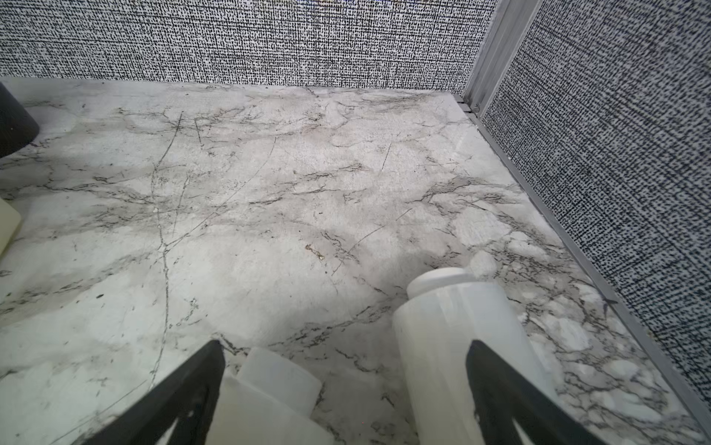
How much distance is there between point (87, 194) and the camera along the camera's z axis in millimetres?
222

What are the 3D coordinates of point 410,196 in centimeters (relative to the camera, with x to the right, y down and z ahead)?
(6.4, -2.0, 25.4)

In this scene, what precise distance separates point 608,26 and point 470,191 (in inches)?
8.41

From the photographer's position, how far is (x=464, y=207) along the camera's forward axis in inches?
9.93

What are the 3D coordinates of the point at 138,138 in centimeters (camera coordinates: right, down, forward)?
(-23.2, -8.2, 27.5)

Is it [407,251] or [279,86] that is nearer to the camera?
[407,251]

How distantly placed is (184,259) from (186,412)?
14.0 cm

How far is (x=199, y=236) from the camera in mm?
204

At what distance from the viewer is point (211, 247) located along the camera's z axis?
7.82 inches

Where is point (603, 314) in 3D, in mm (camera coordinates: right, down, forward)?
(196, 69, 191)

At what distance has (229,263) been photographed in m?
0.19

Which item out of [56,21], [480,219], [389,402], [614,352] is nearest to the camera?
[389,402]

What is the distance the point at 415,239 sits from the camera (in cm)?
22.1

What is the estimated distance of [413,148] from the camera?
307 millimetres

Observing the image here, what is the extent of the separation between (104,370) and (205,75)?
13.74 inches

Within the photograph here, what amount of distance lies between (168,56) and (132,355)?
355 mm

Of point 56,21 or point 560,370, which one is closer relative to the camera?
point 560,370

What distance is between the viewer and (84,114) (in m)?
0.30

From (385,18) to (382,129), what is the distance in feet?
0.46

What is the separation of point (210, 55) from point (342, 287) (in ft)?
1.14

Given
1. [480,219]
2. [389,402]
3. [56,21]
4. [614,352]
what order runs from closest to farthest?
[389,402] < [614,352] < [480,219] < [56,21]

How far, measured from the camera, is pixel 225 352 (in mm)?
154

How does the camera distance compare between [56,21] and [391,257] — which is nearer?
[391,257]
